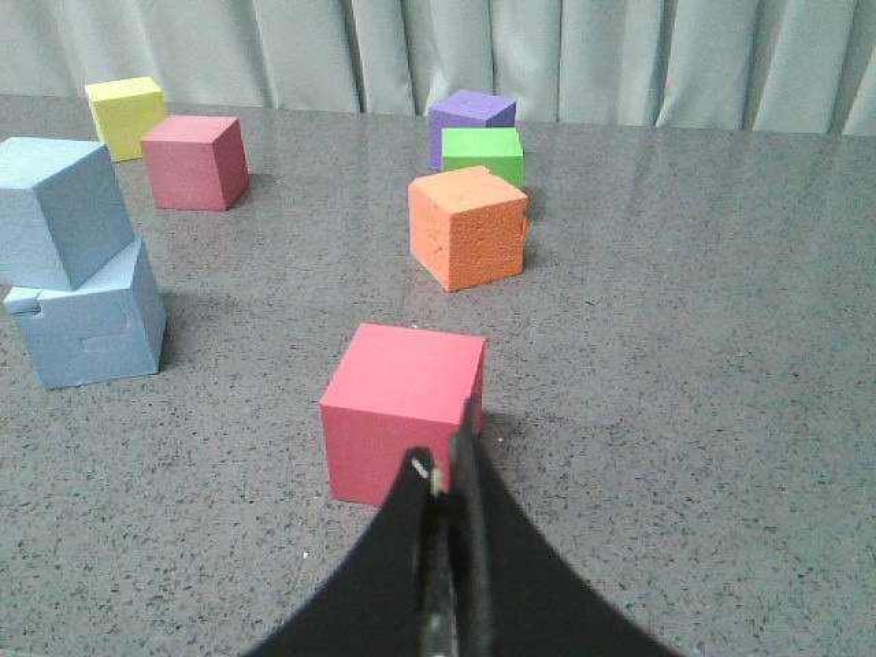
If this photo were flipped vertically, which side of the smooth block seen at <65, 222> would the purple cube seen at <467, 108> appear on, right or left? right
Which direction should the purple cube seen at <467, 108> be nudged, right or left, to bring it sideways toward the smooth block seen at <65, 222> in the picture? left
